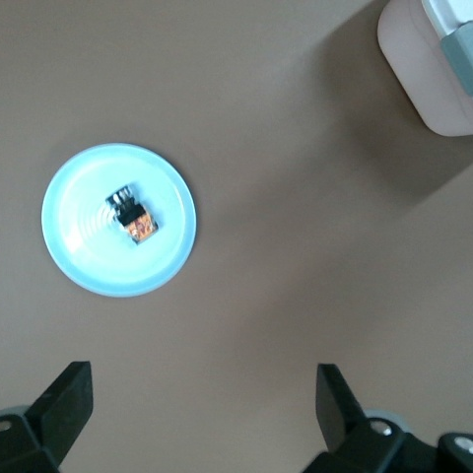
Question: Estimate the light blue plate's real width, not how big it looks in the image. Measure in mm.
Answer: Around 185 mm, I'd say.

